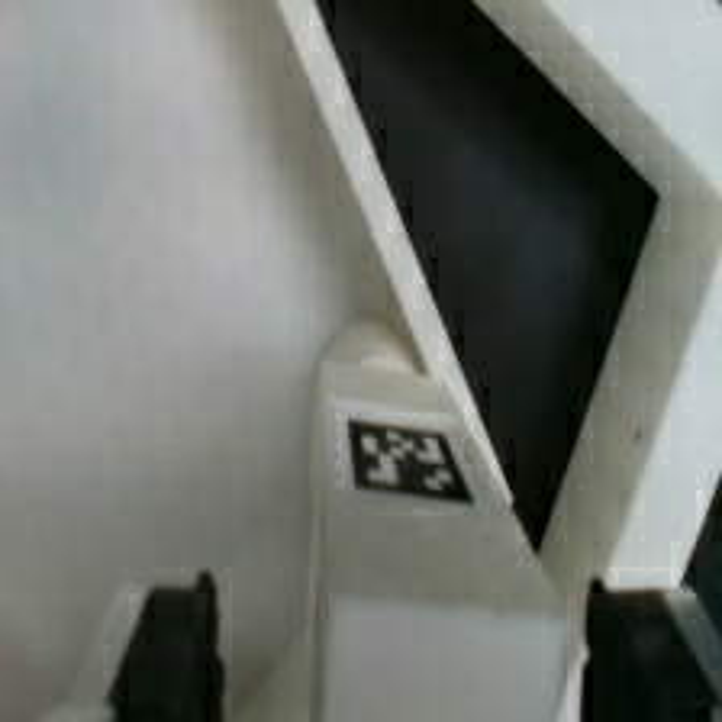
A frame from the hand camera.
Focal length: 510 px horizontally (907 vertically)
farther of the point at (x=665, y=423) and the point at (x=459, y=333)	the point at (x=459, y=333)
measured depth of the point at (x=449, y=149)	14.9 centimeters
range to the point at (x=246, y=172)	14.1 centimeters
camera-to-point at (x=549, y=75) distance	14.5 centimeters
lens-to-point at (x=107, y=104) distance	13.5 centimeters
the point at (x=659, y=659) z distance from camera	7.2 centimeters
